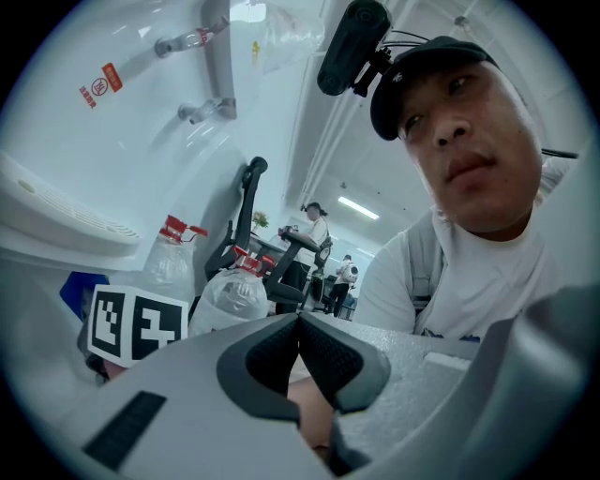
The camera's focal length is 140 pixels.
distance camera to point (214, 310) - 406 mm
